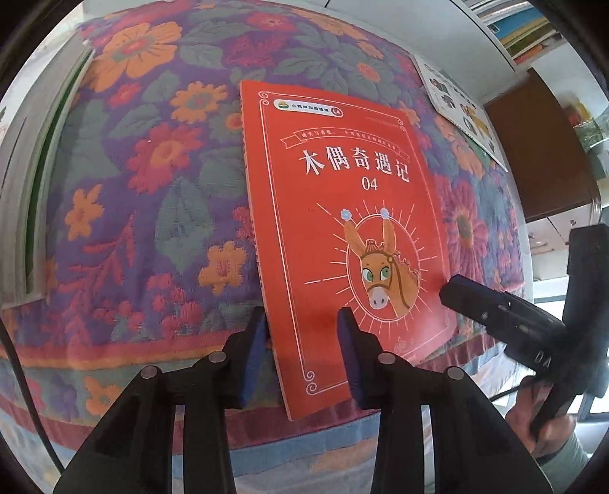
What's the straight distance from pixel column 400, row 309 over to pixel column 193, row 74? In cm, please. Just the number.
23.6
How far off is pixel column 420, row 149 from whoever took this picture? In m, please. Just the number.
0.198
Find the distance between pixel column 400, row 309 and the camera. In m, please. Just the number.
0.151
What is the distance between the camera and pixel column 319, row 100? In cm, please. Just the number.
15.9
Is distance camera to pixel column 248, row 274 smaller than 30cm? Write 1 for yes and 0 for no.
1
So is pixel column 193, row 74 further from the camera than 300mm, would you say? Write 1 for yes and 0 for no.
0
